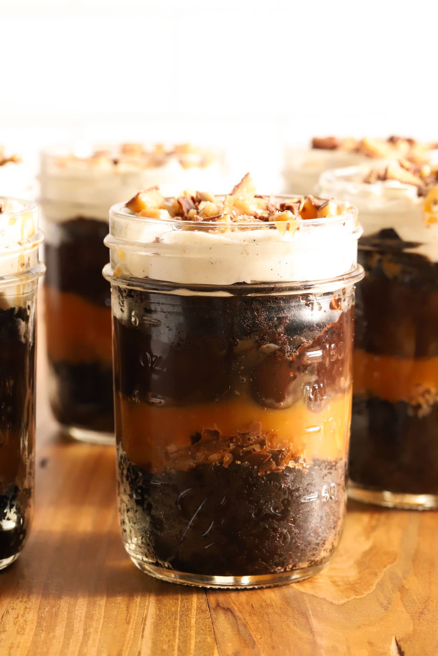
<question>Straight-line distance, the blurred jar in background at pixel (85, 264) to the jar rim at pixel (238, 286) in inches? Tell me briefly.</question>
<answer>Estimated: 5.9 inches.</answer>
<question>Depth to the chocolate cake crumb layer at pixel (229, 344), please. In inches, please. Tell me briefly.</question>
<answer>Approximately 13.9 inches.</answer>
<question>What's the depth of the whipped cream topping at pixel (234, 241) in this frame in inches? Tell me briefly.</question>
<answer>Roughly 13.7 inches.</answer>
